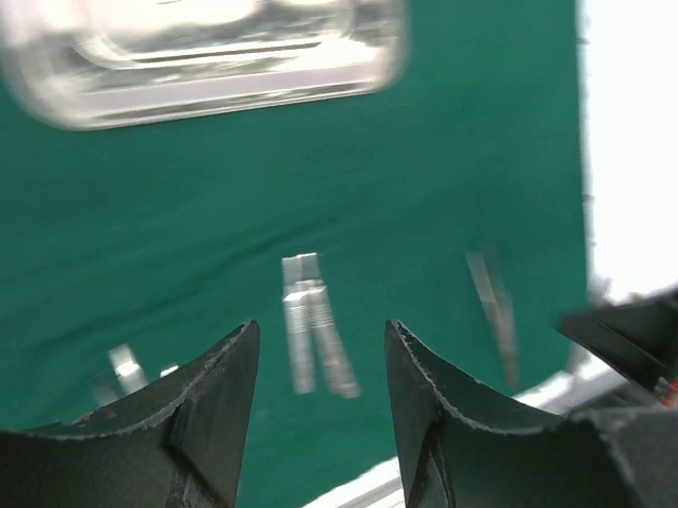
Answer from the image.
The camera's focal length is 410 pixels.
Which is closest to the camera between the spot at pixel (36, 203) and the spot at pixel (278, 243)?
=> The spot at pixel (36, 203).
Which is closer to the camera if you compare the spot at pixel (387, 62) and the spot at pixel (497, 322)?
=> The spot at pixel (387, 62).
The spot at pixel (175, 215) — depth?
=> 285 mm.
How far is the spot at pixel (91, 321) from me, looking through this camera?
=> 280 mm.
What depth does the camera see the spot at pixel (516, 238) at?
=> 411 mm.
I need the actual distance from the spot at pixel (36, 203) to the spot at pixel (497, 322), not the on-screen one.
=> 403 mm.
